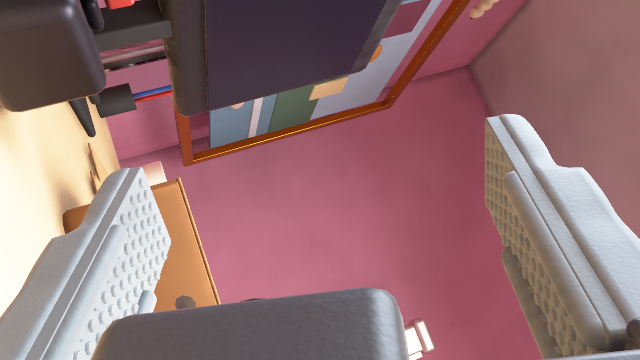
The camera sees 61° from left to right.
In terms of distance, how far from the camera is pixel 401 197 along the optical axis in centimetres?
292.9

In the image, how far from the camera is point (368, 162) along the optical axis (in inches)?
116.19

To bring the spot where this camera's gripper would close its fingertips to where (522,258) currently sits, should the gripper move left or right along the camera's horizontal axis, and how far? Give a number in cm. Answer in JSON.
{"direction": "right", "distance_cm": 4.8}

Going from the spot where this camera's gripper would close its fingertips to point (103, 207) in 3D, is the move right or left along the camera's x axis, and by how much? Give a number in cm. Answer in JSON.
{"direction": "left", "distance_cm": 5.4}

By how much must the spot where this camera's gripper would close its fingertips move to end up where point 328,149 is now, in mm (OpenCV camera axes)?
(46, -164, 2771)

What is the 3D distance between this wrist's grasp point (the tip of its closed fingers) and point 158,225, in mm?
48

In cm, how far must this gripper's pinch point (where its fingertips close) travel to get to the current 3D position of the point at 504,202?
5.2

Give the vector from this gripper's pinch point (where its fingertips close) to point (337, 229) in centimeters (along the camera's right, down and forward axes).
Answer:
(9.1, 25.3, 265.4)

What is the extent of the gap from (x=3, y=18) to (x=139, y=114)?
2.140 metres

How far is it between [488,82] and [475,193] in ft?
2.112

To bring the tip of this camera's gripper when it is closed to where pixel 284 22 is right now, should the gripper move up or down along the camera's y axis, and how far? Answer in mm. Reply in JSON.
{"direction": "up", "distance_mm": 224}

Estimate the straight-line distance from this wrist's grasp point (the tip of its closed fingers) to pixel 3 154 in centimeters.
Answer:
23.7

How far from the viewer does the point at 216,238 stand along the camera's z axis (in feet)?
8.812

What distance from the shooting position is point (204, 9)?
27.12 inches

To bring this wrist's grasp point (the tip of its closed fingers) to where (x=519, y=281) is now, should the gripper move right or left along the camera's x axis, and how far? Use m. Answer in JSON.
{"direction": "right", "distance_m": 0.047}

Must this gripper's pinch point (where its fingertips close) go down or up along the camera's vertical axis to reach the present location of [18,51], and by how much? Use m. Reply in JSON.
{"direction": "up", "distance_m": 0.068}

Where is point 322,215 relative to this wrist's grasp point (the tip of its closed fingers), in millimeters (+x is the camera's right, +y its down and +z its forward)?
(14, 181, 2661)

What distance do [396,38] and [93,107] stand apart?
1.364 meters

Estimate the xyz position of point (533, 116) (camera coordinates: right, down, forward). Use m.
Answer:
(1.106, -0.329, 2.844)

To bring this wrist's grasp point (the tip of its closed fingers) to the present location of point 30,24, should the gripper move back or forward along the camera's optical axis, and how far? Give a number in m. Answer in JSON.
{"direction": "forward", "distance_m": 0.111}
